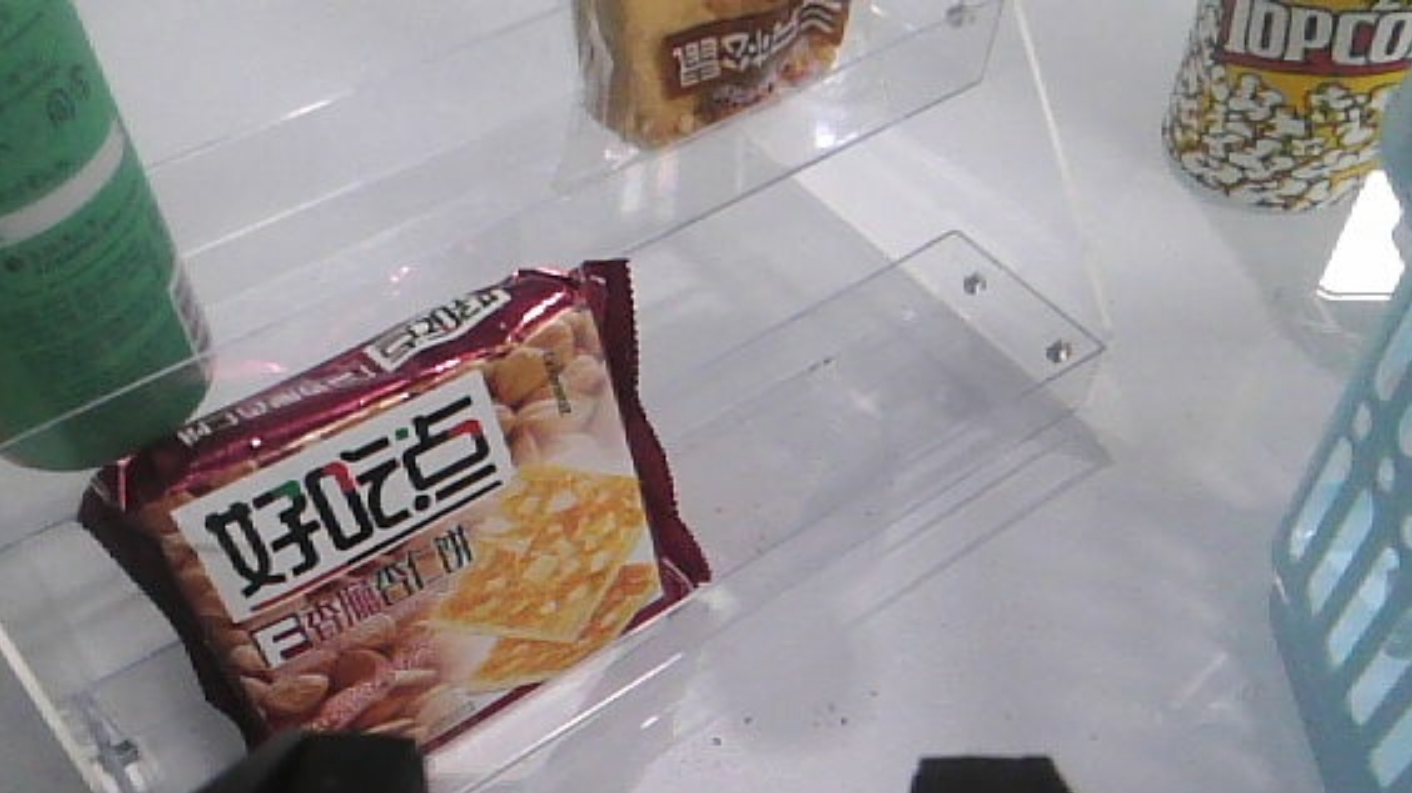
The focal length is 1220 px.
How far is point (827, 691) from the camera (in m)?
0.395
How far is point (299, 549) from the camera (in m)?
0.299
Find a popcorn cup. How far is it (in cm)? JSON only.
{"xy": [1285, 86], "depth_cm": 48.2}
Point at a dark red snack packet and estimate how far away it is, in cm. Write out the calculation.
Location: (394, 539)
Edge pixels: (186, 644), (650, 425)
Span in the image = sqrt((650 - 186)^2 + (644 - 425)^2) = 513 px
Physical span: about 13.7 cm
Depth = focal length * physical span / span in the image = 1220 * 13.7 / 513 = 32.6 cm
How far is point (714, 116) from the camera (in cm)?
37.2
